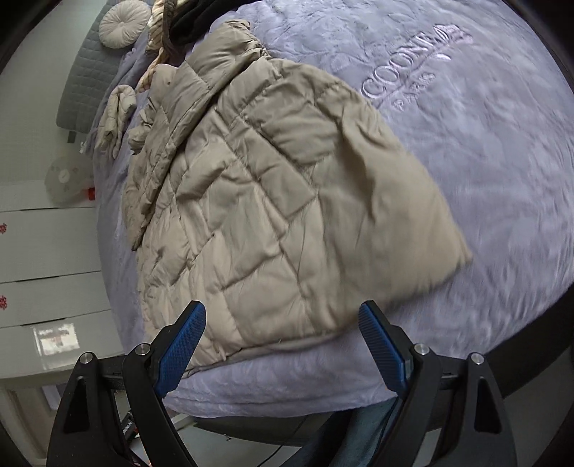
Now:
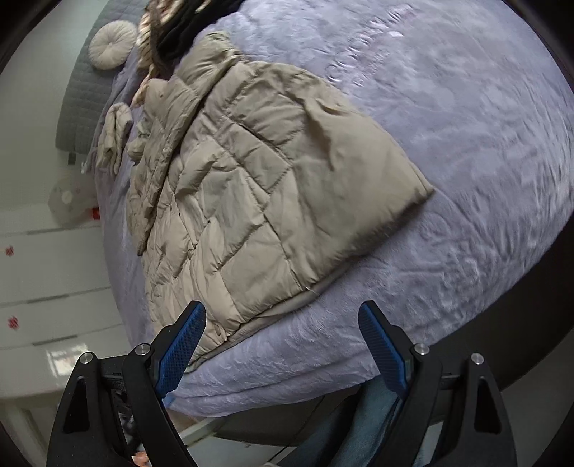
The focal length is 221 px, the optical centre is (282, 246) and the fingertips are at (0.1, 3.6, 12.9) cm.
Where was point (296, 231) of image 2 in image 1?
[317, 273]
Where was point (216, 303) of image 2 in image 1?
[217, 323]
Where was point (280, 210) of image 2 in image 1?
[300, 245]
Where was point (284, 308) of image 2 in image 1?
[293, 344]
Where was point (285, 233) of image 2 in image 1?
[304, 272]
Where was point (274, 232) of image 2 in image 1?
[291, 268]
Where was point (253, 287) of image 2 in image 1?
[262, 319]
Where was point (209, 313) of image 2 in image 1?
[208, 331]
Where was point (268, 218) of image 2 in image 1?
[285, 250]
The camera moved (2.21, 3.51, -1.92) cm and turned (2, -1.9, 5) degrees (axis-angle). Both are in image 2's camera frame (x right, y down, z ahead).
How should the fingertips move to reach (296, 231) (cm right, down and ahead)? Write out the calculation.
In image 1: (317, 273)
Lens distortion: small
With the camera's turn undone = (317, 273) rotated by (-2, 1.9, -5) degrees = (327, 278)
Parallax in y = 278 - 231 = 47 px
Pixels from centre = 278 - 246 = 32 px
Depth = (focal length × move down - pixels from centre × move ahead) / parallax = (221 × 3.51 - 32 × (-1.92)) / 47 = (775.71 - (-61.44)) / 47 = 837.15 / 47 = 17.8 cm
Right of the camera = (x - centre x) × depth / focal length = (296 - 282) × 17.8 / 221 = 1.1 cm
Down from the camera = (y - centre y) × depth / focal length = (231 - 246) × 17.8 / 221 = -1.2 cm
From the fingertips = (right, down, depth) - fingertips = (1.1, -1.2, 17.8) - (0.1, 3.6, 12.9) = (1.0, -4.8, 4.9) cm
Between the fingers? no
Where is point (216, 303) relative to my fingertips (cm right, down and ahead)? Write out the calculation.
In image 1: (217, 323)
Lens distortion: too large to triangulate
Depth ≈ 25.4 cm
Right of the camera ≈ -7.9 cm
Down from the camera ≈ 6.9 cm
From the fingertips = (right, down, depth) - fingertips = (-7.9, 6.9, 25.4) - (0.1, 3.6, 12.9) = (-8.0, 3.3, 12.5) cm
Between the fingers? no
